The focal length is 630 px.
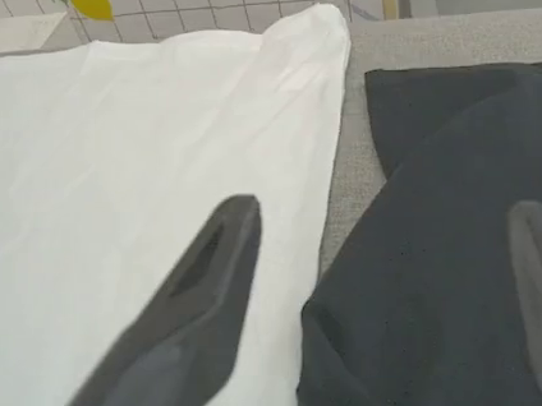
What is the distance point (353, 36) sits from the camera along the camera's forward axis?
354 millimetres

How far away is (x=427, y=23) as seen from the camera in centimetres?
35.5

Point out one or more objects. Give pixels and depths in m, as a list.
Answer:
- sleeve (464,137): 0.239 m

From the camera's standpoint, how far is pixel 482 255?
0.678ft

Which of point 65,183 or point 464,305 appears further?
point 65,183

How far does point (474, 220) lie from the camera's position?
21.6 cm

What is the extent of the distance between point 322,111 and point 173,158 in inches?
2.80

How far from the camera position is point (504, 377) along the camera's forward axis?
178 mm

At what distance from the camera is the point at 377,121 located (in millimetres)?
277

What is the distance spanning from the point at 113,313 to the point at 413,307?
0.105 metres

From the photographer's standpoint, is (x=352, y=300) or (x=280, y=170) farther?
(x=280, y=170)

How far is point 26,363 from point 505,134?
0.191m

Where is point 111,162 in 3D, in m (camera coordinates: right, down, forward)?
(-0.070, -0.019, 0.294)

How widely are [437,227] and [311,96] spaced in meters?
0.113

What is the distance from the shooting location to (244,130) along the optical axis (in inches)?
11.46

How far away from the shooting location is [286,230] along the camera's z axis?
0.791 feet

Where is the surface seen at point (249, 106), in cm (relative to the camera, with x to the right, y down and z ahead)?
(-1.0, -4.7, 30.7)
